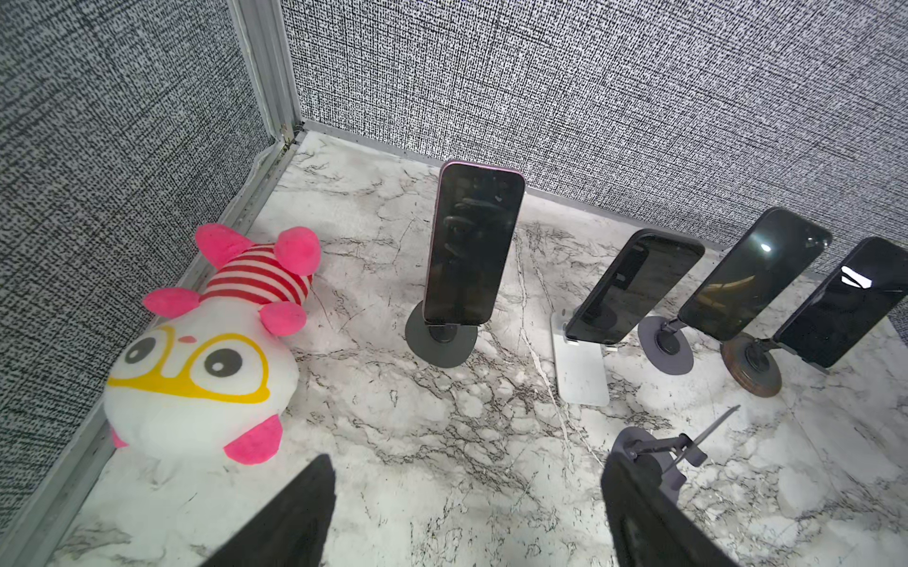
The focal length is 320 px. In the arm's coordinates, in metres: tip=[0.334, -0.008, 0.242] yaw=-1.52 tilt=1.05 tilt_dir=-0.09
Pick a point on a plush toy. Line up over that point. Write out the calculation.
Plush toy: pixel (200, 388)
Going straight down, the gripper lands at: (401, 496)
Error right in the picture ~ -0.151 m
Error up in the picture ~ 0.060 m
Picture right, in the arm's axes = (cos(yaw), sin(yaw)) = (cos(-1.52), sin(-1.52)) = (0.051, -0.999)
Picture up, in the arm's axes = (-sin(yaw), cos(yaw)) = (0.999, 0.051)
Move = error right * picture right + error up * picture up = -0.151 * (0.051, -0.999) + 0.060 * (0.999, 0.051) = (0.052, 0.154) m
New position = tip + move = (0.334, -0.008) + (0.052, 0.154) = (0.386, 0.146) m
Length of the move = sqrt(0.052**2 + 0.154**2) = 0.163 m
Lined up already (within 0.02 m)? 0.163 >= 0.02, so no
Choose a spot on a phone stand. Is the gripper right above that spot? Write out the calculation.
Phone stand: pixel (442, 345)
Going straight down, the gripper lands at: (401, 496)
Error right in the picture ~ 0.033 m
Error up in the picture ~ 0.139 m
Picture right, in the arm's axes = (cos(yaw), sin(yaw)) = (cos(-1.52), sin(-1.52)) = (0.051, -0.999)
Picture up, in the arm's axes = (-sin(yaw), cos(yaw)) = (0.999, 0.051)
Move = error right * picture right + error up * picture up = 0.033 * (0.051, -0.999) + 0.139 * (0.999, 0.051) = (0.141, -0.026) m
New position = tip + move = (0.334, -0.008) + (0.141, -0.026) = (0.475, -0.034) m
Length of the move = sqrt(0.141**2 + (-0.026)**2) = 0.143 m
Lined up (within 0.02 m)? 0.143 >= 0.02, so no
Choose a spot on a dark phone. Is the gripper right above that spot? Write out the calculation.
Dark phone: pixel (657, 256)
Going straight down, the gripper lands at: (401, 496)
Error right in the picture ~ 0.199 m
Error up in the picture ~ 0.170 m
Picture right, in the arm's axes = (cos(yaw), sin(yaw)) = (cos(-1.52), sin(-1.52)) = (0.051, -0.999)
Picture up, in the arm's axes = (-sin(yaw), cos(yaw)) = (0.999, 0.051)
Move = error right * picture right + error up * picture up = 0.199 * (0.051, -0.999) + 0.170 * (0.999, 0.051) = (0.180, -0.190) m
New position = tip + move = (0.334, -0.008) + (0.180, -0.190) = (0.514, -0.198) m
Length of the move = sqrt(0.180**2 + (-0.190)**2) = 0.262 m
Lined up (within 0.02 m)? 0.262 >= 0.02, so no
